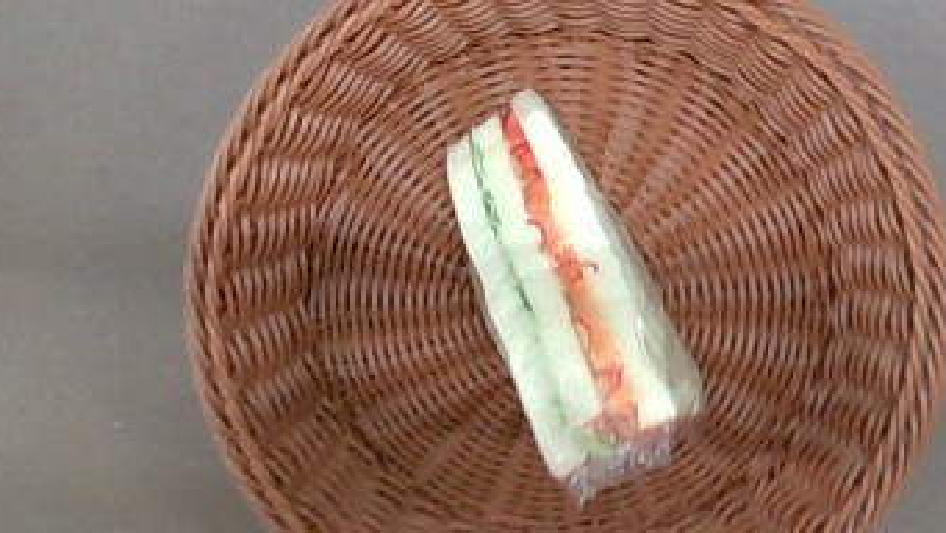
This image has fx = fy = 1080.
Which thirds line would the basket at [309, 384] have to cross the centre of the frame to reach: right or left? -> Right.
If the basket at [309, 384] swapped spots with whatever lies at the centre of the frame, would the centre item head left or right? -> Left.
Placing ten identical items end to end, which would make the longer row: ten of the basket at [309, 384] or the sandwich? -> The basket.
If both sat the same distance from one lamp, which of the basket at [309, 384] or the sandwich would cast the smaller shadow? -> The sandwich.
